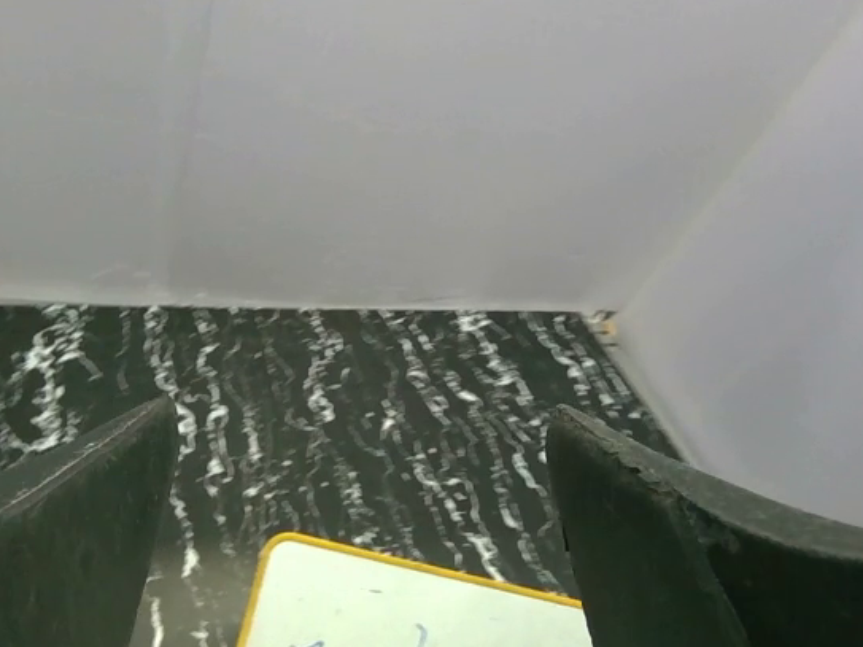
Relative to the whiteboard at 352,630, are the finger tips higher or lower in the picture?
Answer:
In the picture, the finger tips appear higher than the whiteboard at 352,630.
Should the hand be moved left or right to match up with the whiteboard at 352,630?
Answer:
Easy: left.
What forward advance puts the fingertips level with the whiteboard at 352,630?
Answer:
It's 6 centimetres.
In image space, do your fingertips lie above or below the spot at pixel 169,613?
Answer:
The fingertips appear above the spot at pixel 169,613 in the image.
